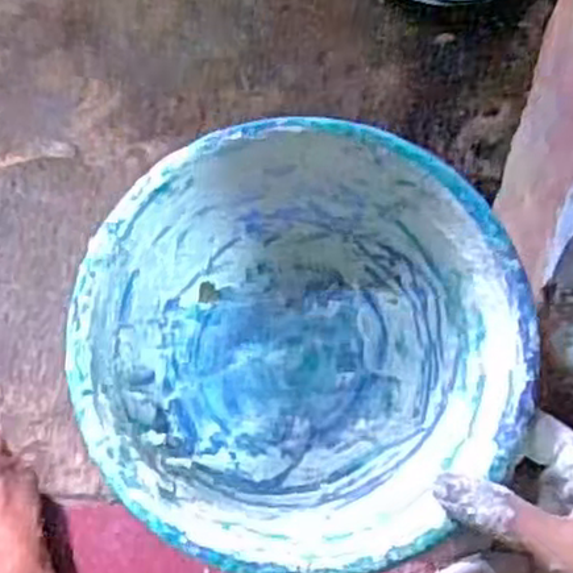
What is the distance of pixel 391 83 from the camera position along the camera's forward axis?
1.065m

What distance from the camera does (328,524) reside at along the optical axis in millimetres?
420

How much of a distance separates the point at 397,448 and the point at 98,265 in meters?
0.170

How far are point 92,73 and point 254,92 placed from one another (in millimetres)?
194

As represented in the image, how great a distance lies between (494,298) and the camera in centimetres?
43.0

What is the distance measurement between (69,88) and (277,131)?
70.4cm

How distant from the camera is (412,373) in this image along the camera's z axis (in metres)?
0.471

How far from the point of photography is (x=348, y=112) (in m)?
1.049

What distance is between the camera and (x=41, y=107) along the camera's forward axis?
1.052 metres

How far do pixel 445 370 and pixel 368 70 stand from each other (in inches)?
26.65

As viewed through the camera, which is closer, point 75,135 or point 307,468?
point 307,468

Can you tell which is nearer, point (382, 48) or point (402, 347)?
point (402, 347)

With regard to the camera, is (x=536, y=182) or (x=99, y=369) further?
(x=536, y=182)

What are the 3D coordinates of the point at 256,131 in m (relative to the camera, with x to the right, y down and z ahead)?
(-0.014, -0.071, 0.429)

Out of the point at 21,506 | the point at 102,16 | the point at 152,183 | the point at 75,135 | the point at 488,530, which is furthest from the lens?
the point at 102,16

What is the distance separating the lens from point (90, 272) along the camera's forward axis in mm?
408

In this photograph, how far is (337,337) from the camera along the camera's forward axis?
1.557 ft

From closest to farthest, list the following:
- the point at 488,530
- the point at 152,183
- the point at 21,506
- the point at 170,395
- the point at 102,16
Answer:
1. the point at 488,530
2. the point at 152,183
3. the point at 170,395
4. the point at 21,506
5. the point at 102,16

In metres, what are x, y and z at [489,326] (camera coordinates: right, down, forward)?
(0.093, 0.018, 0.434)

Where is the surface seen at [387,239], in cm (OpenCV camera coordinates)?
(5.0, -2.4, 46.9)

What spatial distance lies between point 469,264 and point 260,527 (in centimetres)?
15.5

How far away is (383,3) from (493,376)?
30.90 inches

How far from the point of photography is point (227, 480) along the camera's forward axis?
45.0 centimetres
